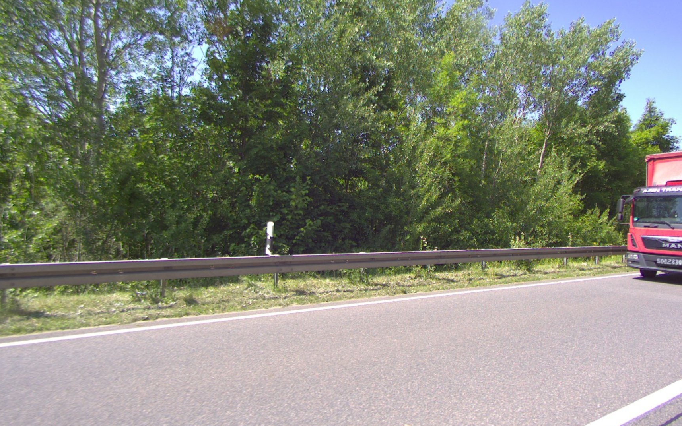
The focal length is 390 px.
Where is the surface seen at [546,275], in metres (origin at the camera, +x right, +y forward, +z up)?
(5.54, 10.63, -1.62)

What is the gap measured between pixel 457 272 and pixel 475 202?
679cm

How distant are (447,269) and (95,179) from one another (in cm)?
940

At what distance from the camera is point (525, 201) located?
16648 mm

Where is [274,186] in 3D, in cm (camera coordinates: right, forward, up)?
(-186, 1098, 72)

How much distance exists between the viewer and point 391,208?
12228mm

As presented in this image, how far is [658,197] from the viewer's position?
12568 millimetres

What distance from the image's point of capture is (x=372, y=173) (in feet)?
42.5

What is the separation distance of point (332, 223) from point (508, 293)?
612 centimetres

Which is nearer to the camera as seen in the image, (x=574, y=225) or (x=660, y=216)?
(x=660, y=216)

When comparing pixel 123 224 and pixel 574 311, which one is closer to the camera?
pixel 574 311

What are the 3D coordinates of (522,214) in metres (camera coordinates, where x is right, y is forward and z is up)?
(7.41, 16.20, -0.06)

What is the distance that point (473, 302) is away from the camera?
6.99 m

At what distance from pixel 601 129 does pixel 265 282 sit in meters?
23.2

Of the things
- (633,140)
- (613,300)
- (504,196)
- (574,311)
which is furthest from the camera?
(633,140)

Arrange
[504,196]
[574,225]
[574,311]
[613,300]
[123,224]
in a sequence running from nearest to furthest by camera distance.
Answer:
[574,311], [613,300], [123,224], [504,196], [574,225]

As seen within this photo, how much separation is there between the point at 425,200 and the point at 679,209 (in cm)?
775

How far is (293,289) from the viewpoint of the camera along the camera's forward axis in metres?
7.30

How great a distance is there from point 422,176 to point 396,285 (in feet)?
19.6

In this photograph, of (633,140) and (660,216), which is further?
(633,140)

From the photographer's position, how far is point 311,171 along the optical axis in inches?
445

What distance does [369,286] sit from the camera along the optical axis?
797 cm

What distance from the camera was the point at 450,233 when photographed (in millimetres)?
13286
